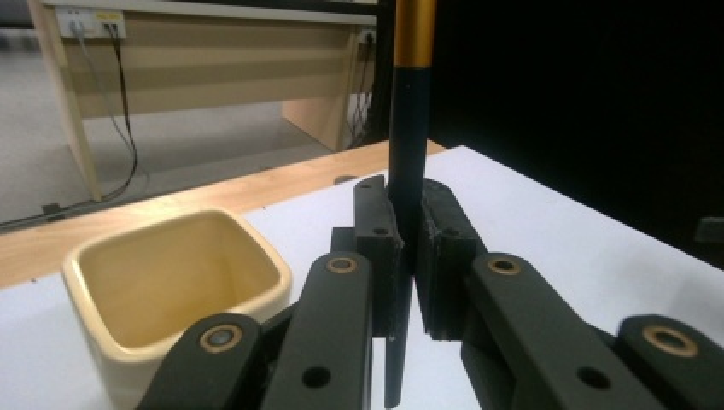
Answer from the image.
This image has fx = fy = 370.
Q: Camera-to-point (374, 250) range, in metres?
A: The camera is 0.08 m from point (374, 250).
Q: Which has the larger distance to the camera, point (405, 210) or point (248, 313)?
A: point (248, 313)
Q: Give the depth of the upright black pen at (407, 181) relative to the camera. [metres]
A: Close to 0.09 m.
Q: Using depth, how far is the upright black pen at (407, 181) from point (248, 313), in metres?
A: Around 0.10 m, point to point.
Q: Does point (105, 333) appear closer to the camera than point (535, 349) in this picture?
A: no
